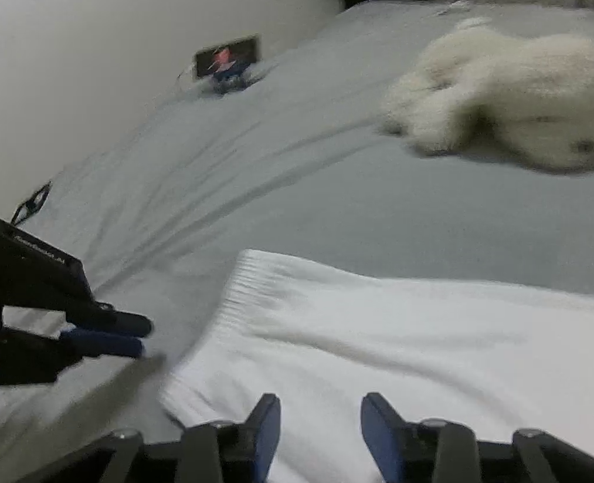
> Roughly how much farther back than point <317, 436> is point <498, 231>?
9.0 centimeters
> distance from camera to point <175, 424>?
23.6 centimeters
> what is distance of point <8, 202> to the camera
109.0 centimeters
> What depth would a depth sensor at the camera report for point <55, 440>?
25.3 centimeters
